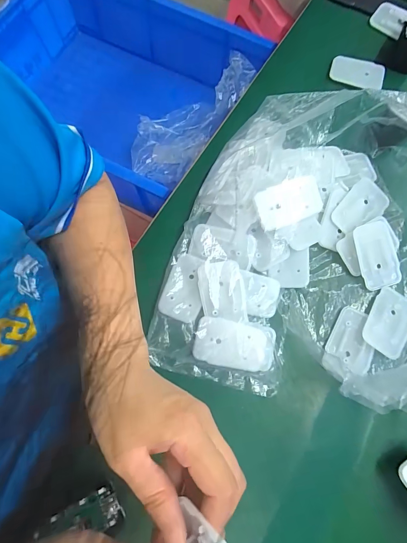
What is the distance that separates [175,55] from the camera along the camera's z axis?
2.254 feet

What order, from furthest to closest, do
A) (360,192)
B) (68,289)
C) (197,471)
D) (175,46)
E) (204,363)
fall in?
(175,46)
(360,192)
(204,363)
(68,289)
(197,471)

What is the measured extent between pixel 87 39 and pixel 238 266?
776 millimetres

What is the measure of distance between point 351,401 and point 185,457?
0.641 feet

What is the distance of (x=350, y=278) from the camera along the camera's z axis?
0.323 meters

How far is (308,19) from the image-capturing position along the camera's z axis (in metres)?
0.443

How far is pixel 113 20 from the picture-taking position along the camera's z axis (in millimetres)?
687

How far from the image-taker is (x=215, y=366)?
295 mm

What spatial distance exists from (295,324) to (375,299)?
8.8 cm

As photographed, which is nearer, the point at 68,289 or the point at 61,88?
the point at 68,289

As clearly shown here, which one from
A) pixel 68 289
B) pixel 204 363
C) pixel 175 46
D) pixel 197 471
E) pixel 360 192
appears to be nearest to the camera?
pixel 197 471

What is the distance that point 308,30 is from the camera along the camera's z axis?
444 millimetres

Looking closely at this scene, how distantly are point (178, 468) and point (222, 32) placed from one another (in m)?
0.718

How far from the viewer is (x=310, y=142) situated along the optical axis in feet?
1.112

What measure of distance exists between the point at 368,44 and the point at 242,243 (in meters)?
0.390

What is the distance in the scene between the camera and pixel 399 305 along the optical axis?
314 millimetres

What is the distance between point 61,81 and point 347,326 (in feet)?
2.781

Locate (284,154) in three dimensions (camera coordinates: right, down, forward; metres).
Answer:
(0.090, -0.131, 0.335)

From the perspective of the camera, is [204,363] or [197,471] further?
[204,363]

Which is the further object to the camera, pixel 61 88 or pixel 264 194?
pixel 61 88

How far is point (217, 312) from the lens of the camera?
302 mm

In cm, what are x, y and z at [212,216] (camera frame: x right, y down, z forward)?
(1.0, -6.1, 33.2)

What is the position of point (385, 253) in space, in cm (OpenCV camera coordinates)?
(19.6, -2.0, 32.4)
